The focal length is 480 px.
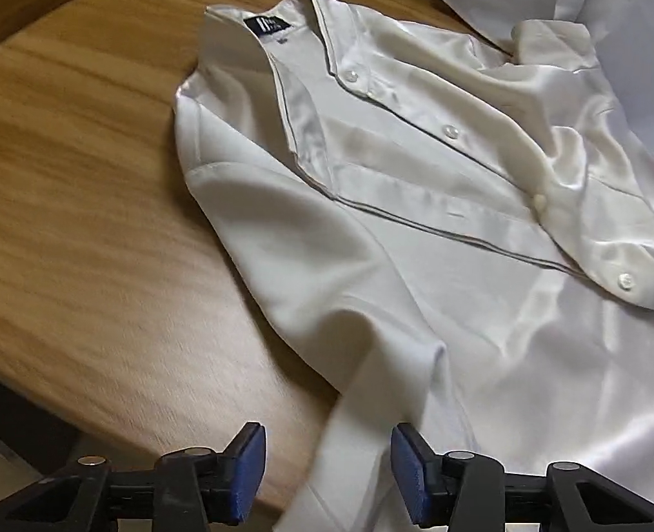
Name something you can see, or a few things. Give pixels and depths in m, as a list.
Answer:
- small dark label (271, 22): 0.356 m
- curved wooden desk (13, 201): 0.202 m
- cream satin shirt (465, 228): 0.270 m

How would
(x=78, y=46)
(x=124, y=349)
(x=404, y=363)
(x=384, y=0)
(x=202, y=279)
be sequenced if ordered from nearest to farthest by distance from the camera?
(x=404, y=363), (x=124, y=349), (x=202, y=279), (x=78, y=46), (x=384, y=0)

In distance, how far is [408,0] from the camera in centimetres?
49.9

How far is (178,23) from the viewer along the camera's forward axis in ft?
1.142

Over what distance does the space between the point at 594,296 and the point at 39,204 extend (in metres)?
0.320

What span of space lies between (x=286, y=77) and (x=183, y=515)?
244mm

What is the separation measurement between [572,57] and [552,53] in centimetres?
2.2

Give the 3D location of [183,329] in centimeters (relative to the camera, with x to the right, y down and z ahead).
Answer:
(-5.8, 2.5, 18.7)

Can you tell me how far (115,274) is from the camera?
194mm

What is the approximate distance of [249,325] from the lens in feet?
0.642

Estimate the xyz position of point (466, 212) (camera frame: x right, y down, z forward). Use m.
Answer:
(0.083, -0.033, 0.278)

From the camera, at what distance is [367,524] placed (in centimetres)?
13.1

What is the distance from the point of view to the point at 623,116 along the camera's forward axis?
0.423m

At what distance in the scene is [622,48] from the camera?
40.1 cm

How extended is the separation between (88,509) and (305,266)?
0.137 meters

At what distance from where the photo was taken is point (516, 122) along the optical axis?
35.4 centimetres

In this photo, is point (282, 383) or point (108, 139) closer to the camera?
point (282, 383)

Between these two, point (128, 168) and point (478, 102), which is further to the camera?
point (478, 102)
